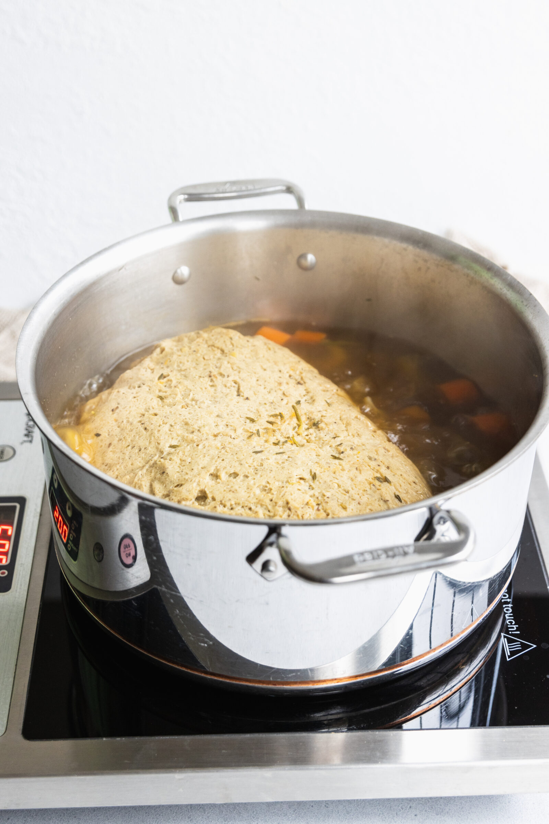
1. Say the depth of the pot handle at 376,562.
A) 51.8 centimetres
B) 90.1 centimetres
A
2. What's the camera's distance to the dough loaf in broth at 243,433?
A) 68.9 centimetres
B) 108.8 centimetres
A
3. distance the pot handle at 376,562 and the dough loaf in broth at 243,433
A) 54.5 centimetres
B) 32.2 centimetres
C) 19.0 centimetres
D) 11.2 centimetres
C
